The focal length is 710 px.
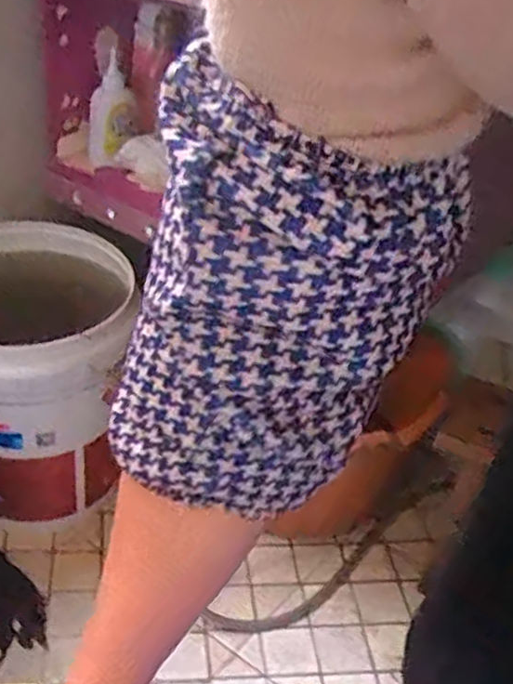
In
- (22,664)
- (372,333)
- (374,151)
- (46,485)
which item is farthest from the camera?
(46,485)

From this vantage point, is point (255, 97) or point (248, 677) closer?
point (255, 97)

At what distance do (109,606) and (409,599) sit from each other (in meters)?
0.735

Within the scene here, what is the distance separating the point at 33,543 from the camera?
3.306 feet

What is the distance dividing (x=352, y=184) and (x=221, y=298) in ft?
0.185

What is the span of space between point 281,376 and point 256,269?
4.7cm

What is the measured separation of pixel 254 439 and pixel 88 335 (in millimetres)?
597

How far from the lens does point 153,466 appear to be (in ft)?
1.017

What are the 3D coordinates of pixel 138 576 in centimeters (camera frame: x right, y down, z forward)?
(-6.1, 12.3, 35.8)

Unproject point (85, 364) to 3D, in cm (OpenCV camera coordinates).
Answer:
(-20.9, 2.8, 86.0)

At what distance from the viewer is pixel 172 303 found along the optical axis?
0.267 m

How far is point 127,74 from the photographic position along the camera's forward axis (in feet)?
3.482

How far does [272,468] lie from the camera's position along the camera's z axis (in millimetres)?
309

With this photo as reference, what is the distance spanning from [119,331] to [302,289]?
671 millimetres

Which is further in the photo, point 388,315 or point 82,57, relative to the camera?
point 82,57

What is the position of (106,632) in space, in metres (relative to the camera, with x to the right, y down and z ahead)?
(-0.079, 0.154, 0.355)

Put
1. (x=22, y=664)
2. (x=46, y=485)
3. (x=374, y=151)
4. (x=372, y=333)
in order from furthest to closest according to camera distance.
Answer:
(x=46, y=485), (x=22, y=664), (x=372, y=333), (x=374, y=151)

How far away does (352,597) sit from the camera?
984 millimetres

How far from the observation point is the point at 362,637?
0.933 m

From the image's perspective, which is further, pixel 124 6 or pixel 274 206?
pixel 124 6

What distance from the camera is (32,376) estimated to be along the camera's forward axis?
0.837 meters

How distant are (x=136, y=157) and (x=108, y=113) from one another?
0.067 meters

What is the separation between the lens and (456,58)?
0.691 ft
